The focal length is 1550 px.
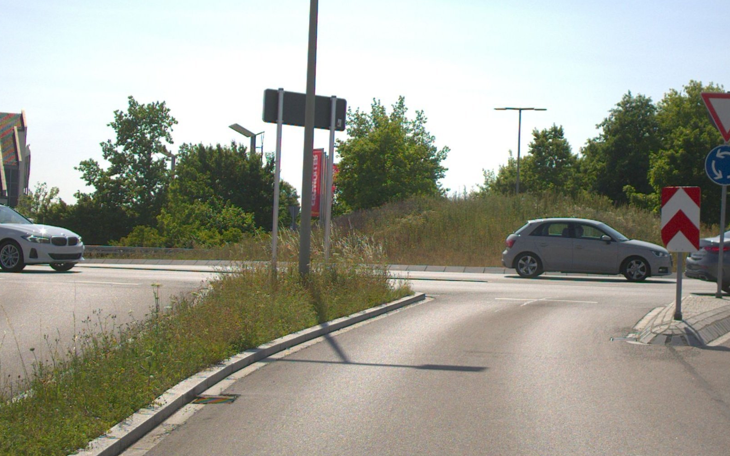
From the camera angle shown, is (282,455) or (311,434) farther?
(311,434)

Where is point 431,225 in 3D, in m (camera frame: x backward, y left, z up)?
(-49.63, -2.14, 0.09)

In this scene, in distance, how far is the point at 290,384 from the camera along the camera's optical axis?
1250 centimetres

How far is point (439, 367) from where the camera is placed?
1423 centimetres

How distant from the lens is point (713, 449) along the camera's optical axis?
9.51m

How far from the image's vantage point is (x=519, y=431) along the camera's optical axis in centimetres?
1025

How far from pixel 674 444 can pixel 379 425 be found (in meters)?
1.94

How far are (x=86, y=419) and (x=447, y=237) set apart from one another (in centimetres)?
3955

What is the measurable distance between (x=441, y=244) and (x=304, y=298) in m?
30.0

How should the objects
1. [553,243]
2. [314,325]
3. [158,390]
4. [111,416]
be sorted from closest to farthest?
[111,416] < [158,390] < [314,325] < [553,243]

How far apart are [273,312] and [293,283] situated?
2.10 meters

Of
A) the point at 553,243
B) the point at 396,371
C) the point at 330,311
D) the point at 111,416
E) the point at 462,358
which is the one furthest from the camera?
the point at 553,243

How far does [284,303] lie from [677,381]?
5.79 metres

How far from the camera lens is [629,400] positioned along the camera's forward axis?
11.9 m

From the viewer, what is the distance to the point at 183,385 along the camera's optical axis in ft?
37.6

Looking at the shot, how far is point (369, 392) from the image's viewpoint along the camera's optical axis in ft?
40.3

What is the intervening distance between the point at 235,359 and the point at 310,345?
8.46ft

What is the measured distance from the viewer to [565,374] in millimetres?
13596

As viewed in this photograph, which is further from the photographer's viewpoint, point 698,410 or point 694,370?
point 694,370

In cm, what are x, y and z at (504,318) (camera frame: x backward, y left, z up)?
(-2042, -184, -119)

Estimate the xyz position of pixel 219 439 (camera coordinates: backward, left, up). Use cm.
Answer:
(-968, 91, -131)

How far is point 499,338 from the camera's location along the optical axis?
685 inches

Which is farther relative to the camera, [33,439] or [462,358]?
[462,358]
